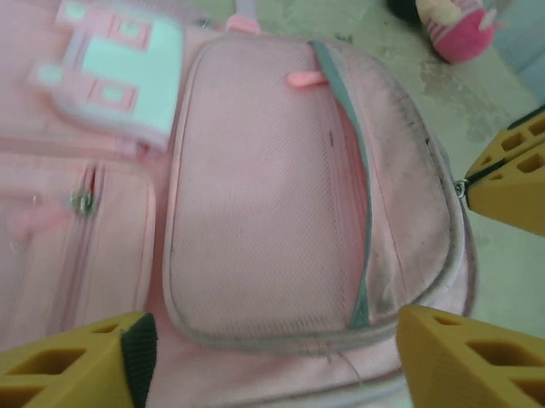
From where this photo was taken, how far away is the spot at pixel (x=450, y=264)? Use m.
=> Maybe 0.155 metres.
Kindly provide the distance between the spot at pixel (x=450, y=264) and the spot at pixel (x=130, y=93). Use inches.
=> I'd say 8.0 inches.
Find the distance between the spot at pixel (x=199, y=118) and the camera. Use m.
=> 0.211 metres, roughly.
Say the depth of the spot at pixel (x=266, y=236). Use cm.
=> Roughly 19.3 centimetres from the viewpoint.
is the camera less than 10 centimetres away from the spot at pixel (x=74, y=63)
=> no
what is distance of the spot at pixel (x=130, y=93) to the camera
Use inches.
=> It's 8.1 inches away.
